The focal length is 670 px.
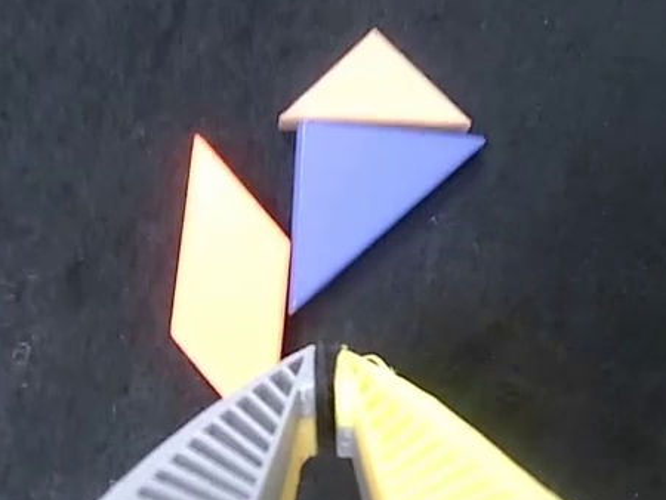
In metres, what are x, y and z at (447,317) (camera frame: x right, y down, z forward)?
(0.029, 0.017, 0.169)

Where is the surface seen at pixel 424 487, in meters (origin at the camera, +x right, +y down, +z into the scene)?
(0.013, 0.034, 0.094)

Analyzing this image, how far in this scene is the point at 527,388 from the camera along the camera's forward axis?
0.550 feet

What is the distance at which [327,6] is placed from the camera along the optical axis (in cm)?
17.9

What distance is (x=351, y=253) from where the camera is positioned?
0.530 ft

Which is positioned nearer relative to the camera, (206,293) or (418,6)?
(206,293)

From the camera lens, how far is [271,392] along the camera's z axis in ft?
0.39

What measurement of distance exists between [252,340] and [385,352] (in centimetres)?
3.3

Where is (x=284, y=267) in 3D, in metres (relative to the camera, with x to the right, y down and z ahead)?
(-0.011, 0.004, 0.158)

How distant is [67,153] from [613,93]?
143 mm

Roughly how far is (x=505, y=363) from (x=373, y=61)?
3.27 inches

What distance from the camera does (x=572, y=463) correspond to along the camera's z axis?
16.6 centimetres

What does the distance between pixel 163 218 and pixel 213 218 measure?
14 mm

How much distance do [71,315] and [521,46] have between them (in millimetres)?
135

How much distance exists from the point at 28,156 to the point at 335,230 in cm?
7.5

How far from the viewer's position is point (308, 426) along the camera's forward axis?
0.393 feet

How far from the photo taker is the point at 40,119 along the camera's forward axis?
16.6cm

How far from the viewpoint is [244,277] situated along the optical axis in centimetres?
15.9

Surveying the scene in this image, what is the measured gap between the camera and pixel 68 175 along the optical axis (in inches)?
6.49
